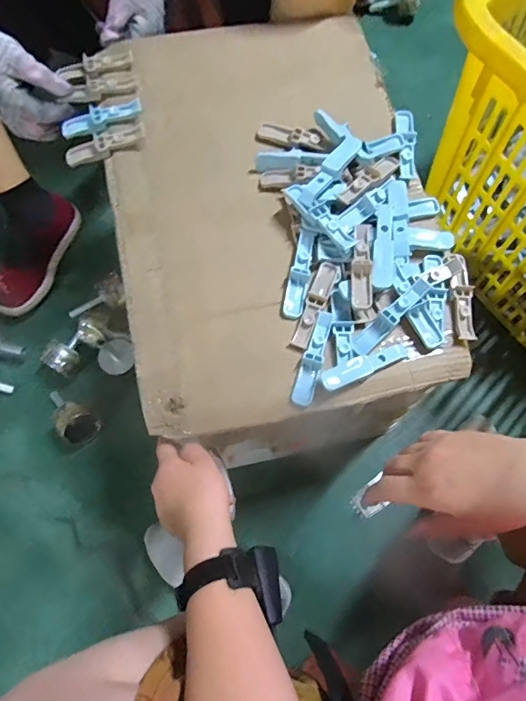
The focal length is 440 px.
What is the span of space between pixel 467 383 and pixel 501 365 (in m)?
0.105

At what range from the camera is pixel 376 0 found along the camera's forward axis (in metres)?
1.130

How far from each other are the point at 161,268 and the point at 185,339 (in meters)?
0.089

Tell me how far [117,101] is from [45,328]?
16.67 inches

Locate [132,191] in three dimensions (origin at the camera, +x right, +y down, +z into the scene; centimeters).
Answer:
(-14.9, -18.0, 54.2)

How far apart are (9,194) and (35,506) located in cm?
53.3

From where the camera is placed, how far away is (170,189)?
54.8cm

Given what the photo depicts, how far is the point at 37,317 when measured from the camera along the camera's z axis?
836 millimetres

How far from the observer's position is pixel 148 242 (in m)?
0.517

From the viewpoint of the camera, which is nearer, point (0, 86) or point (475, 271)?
point (0, 86)

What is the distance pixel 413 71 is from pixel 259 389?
1.104 m

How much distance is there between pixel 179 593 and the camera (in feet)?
1.173

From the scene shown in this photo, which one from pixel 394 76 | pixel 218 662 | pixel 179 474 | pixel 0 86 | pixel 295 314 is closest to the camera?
pixel 218 662

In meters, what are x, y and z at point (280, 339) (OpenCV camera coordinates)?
(0.019, -0.010, 0.469)

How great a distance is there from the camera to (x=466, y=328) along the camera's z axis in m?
0.450

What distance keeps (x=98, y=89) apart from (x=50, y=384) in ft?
1.566

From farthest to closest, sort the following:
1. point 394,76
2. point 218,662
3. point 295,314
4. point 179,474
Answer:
point 394,76 > point 295,314 > point 179,474 > point 218,662

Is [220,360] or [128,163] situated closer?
[220,360]

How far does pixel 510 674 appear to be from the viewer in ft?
0.897

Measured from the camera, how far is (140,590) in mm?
663

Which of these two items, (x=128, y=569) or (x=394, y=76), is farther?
(x=394, y=76)

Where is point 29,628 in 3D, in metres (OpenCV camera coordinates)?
(-0.376, 0.451, 0.686)

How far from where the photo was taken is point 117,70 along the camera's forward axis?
0.613 metres
